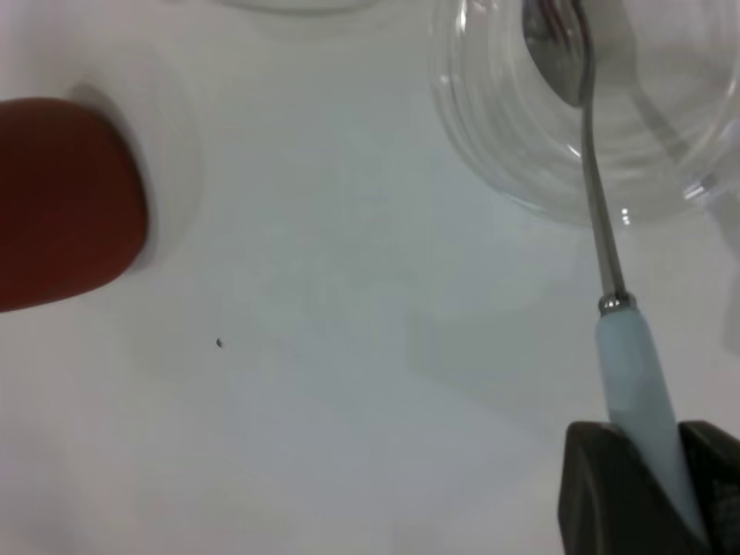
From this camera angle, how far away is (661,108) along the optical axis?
166 mm

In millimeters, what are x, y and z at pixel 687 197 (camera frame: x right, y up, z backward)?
(77, 21, -168)

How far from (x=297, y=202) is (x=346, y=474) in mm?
115

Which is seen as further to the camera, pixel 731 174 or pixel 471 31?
pixel 471 31

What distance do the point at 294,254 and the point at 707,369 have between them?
5.92 inches

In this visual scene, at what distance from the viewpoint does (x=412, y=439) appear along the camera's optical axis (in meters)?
0.258

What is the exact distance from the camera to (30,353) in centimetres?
49.6

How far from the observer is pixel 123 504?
466 millimetres

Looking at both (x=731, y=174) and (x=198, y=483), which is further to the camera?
(x=198, y=483)

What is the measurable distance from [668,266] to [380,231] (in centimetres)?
9.4

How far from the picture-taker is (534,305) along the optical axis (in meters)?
0.206

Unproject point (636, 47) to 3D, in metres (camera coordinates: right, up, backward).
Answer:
(0.064, 0.055, -0.166)

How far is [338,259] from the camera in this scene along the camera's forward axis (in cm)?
25.6

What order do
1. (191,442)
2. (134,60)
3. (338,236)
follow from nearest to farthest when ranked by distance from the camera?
(338,236), (134,60), (191,442)

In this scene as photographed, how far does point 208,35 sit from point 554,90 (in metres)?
0.143

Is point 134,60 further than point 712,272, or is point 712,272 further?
point 134,60

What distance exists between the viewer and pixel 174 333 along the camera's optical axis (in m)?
0.353

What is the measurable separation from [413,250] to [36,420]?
41.5 centimetres

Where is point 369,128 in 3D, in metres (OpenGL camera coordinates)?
(0.002, 0.050, -0.228)

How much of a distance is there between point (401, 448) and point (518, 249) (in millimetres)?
98

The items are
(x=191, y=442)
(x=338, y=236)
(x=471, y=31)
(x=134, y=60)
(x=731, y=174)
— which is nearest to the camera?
(x=731, y=174)

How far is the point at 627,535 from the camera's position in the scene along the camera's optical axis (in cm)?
9.0

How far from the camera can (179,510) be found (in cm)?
41.0
